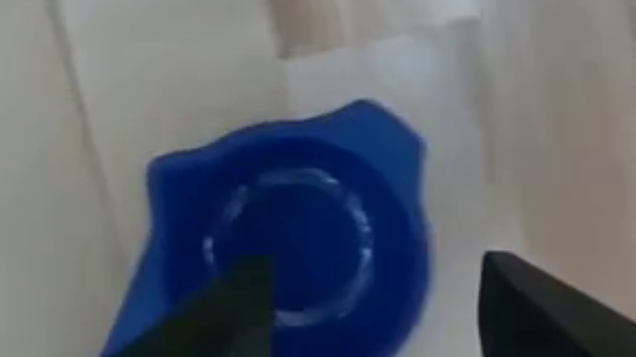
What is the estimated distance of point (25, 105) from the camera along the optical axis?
155 mm

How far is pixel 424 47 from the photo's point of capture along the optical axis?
0.512 feet

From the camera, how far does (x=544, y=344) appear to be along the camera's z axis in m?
0.081

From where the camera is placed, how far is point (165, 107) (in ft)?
0.511

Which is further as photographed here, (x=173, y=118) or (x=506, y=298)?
(x=173, y=118)

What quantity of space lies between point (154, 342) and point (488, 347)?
0.156 ft

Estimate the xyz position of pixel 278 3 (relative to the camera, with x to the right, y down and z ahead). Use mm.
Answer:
(-9, -38, 155)

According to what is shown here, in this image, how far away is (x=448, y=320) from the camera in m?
0.161

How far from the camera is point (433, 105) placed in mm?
157

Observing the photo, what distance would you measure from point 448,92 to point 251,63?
4.3 cm

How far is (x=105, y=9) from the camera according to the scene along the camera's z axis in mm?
154

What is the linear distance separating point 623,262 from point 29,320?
0.434 ft

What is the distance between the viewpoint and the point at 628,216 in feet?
0.527

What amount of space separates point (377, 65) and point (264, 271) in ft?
0.238

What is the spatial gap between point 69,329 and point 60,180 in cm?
3.3

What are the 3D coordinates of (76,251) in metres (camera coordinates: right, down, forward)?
(-0.053, 0.016, 0.158)

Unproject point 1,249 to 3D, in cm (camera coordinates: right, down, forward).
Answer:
(-6.9, 1.5, 15.7)

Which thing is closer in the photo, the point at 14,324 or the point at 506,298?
the point at 506,298

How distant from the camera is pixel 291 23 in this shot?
0.508ft
